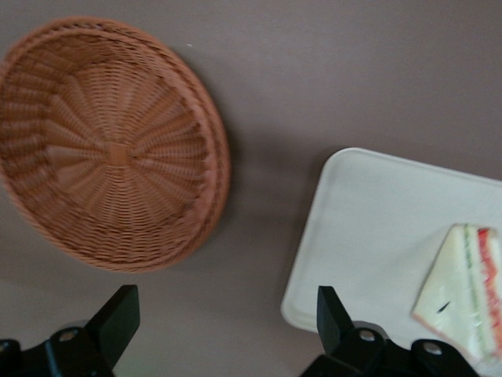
How far is the reddish-brown woven basket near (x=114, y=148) from my fingertips (centimeters)? -> approx. 29.4 cm
